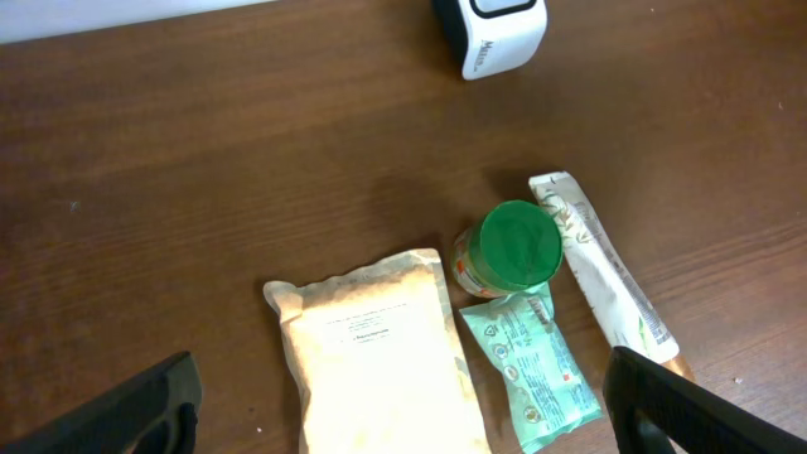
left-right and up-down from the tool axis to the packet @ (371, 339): left 26 mm, down 151 mm
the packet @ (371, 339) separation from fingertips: 237 mm
